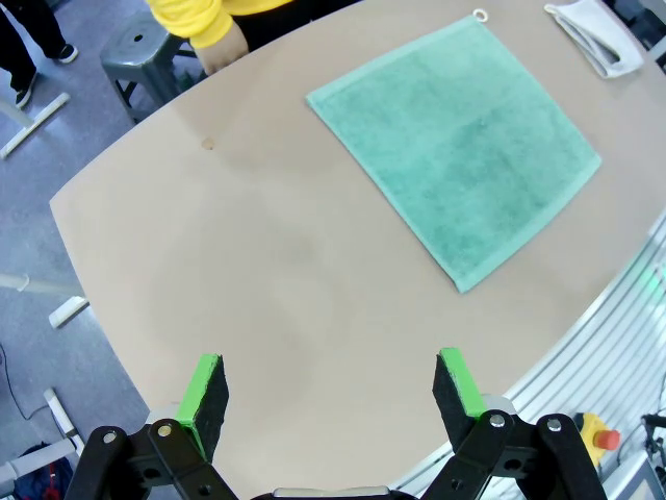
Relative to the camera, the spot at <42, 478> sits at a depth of 102.2 cm.
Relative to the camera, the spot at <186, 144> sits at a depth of 47.3 cm.
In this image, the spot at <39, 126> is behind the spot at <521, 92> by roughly 87.2 cm.
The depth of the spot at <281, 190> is 46.6 cm.
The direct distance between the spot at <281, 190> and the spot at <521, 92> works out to 40.5 cm.
